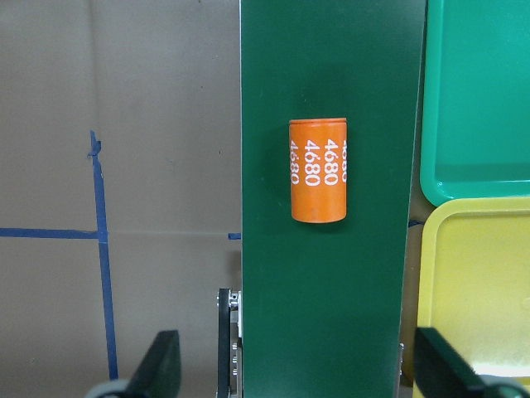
Q: Shift the hand to face the cylinder at column 317, row 140: how much over and up or down, in metres?
A: 0.026 m right, 0.091 m up
Q: sideways move needed to align with the yellow tray at column 475, row 246, in metres?
A: 0.213 m right
Q: What is the remaining forward travel for the fingers to reach the yellow tray at column 475, row 246, in metres?
A: 0.253 m
